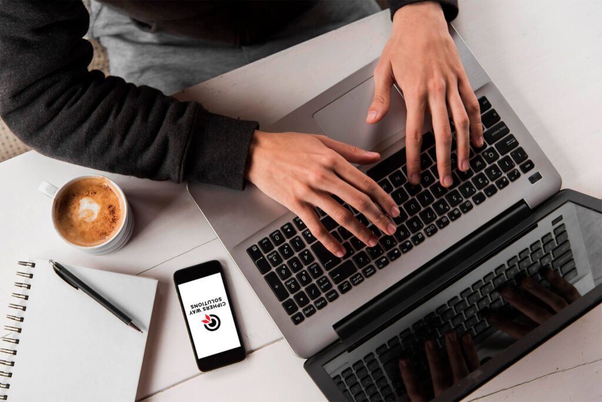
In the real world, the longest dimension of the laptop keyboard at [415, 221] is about 32 cm.
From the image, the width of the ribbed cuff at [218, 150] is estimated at 8 cm.
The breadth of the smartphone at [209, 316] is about 6 cm.
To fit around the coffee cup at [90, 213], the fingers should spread 9 cm.
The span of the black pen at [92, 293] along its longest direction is 13 cm.
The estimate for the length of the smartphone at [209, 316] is 12 cm.
